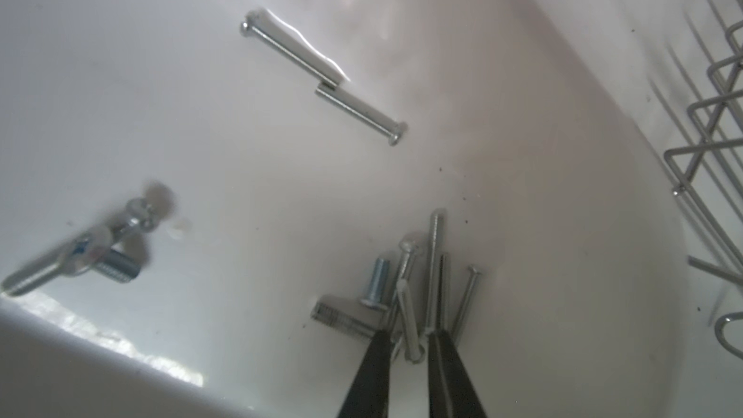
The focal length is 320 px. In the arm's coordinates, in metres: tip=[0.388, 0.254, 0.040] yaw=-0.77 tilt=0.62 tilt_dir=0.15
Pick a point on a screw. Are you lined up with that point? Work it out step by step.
Screw: at (380, 272)
Going straight down, the gripper lands at: (384, 313)
Offset right in the picture ≈ -0.003 m
Offset up in the picture ≈ 0.014 m
Picture right, in the arm's axes = (cos(yaw), sin(yaw)) = (cos(-0.77), sin(-0.77)) = (0.718, -0.696)
Picture up, in the arm's axes = (-sin(yaw), cos(yaw)) = (0.696, 0.718)
Move = offset right × picture right + offset up × picture up = -0.003 × (0.718, -0.696) + 0.014 × (0.696, 0.718) = (0.008, 0.012) m
Target = tip + move = (0.388, 0.254) + (0.008, 0.012) = (0.396, 0.266) m
Distance to move = √(0.008² + 0.012²) = 0.014 m
Lined up (within 0.02 m)? 0.014 < 0.02, so yes
